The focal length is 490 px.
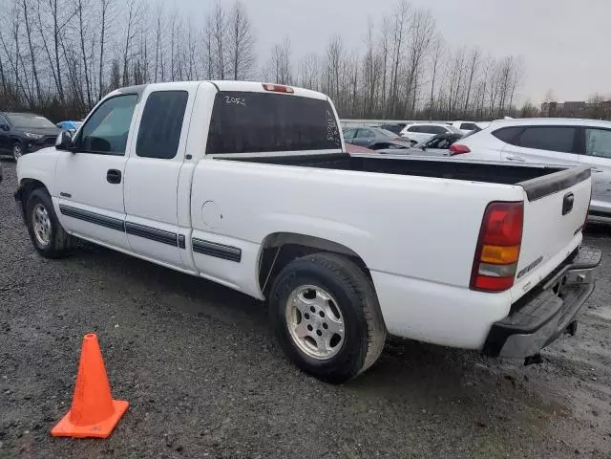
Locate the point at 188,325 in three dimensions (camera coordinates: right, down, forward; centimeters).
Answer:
(-94, 78, 393)

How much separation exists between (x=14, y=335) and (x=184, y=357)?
4.57 ft

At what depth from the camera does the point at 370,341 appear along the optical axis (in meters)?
2.83

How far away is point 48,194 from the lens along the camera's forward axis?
528cm

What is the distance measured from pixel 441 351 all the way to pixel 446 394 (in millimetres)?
588

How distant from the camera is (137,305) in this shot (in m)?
4.30

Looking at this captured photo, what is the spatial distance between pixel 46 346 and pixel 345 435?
229cm

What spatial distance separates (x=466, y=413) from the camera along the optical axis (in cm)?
288

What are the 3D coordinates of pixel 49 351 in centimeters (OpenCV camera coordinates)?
(-182, 87, 346)

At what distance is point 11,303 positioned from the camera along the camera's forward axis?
14.1 ft

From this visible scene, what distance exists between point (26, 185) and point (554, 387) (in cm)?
560

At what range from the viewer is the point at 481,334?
2.46m

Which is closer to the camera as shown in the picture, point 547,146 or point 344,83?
point 547,146

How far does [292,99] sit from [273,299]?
2.00 metres

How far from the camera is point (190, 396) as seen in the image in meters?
2.95

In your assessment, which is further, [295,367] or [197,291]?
[197,291]

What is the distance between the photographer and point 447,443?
2.60m

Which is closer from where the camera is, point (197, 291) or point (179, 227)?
point (179, 227)

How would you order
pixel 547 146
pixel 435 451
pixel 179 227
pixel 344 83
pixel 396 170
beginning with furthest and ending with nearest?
pixel 344 83 > pixel 547 146 > pixel 396 170 > pixel 179 227 > pixel 435 451

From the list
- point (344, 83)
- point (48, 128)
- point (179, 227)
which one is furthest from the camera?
point (344, 83)

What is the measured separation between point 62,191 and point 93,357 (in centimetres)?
290

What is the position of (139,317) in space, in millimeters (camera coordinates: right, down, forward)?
(-1378, 735, 4047)

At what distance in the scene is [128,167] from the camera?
161 inches
